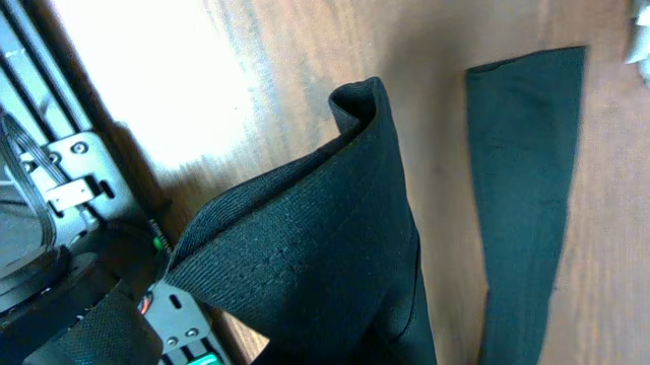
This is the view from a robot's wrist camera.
How far from the camera would you say the surface at (29, 298) is, in cm? No need to be exact.
=> 15 centimetres
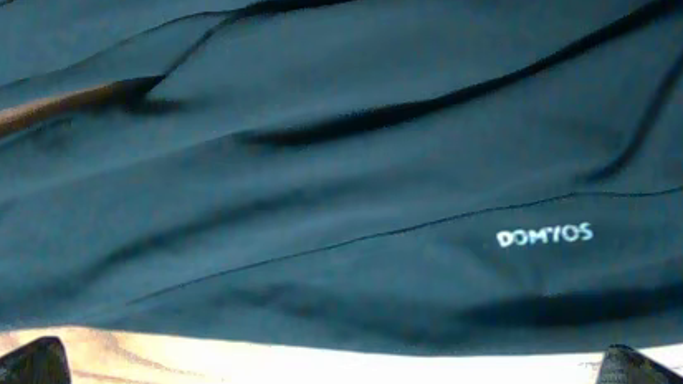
How far from the camera would you say the surface at (460, 22) is, in cm? No need to be exact.
=> 21 centimetres
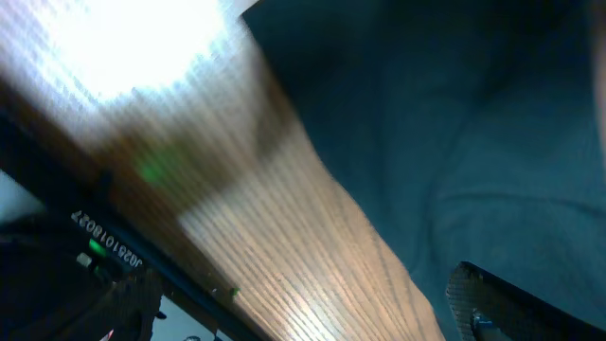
How far from the camera would you say the surface at (539, 158) is, in cm? No need to be exact.
=> 18 centimetres
